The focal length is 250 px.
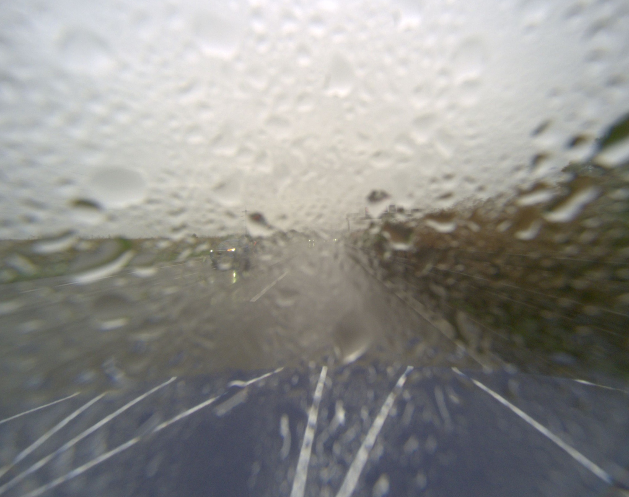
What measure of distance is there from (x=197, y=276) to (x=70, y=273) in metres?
8.25

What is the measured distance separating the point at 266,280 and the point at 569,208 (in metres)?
9.06

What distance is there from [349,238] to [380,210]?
27773mm

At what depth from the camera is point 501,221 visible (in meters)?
5.10

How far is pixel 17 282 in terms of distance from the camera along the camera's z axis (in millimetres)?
12197

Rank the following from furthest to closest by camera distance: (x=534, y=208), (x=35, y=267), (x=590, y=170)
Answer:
1. (x=590, y=170)
2. (x=35, y=267)
3. (x=534, y=208)

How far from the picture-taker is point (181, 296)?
7.98 meters

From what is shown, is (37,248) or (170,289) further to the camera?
(37,248)

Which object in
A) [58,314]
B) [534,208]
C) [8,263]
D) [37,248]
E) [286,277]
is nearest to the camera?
[534,208]

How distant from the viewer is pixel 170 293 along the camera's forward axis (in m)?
8.39

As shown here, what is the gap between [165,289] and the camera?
910 cm

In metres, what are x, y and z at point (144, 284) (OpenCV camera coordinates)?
(-6.74, 1.44, 10.42)

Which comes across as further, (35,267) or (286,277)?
(35,267)

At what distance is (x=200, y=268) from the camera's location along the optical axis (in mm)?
15760

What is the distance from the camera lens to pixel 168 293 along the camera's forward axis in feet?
27.3

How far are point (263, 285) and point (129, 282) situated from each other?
6.26 meters

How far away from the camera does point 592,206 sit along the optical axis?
3.18 metres

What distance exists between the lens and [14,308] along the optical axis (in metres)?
7.29

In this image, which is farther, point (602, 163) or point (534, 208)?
point (602, 163)

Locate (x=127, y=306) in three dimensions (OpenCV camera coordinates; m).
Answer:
(-4.90, 1.50, 6.90)

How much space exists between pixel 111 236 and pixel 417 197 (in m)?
56.6

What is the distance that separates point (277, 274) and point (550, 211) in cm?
1004

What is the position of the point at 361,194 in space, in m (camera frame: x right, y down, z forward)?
(11.19, -12.85, 58.87)
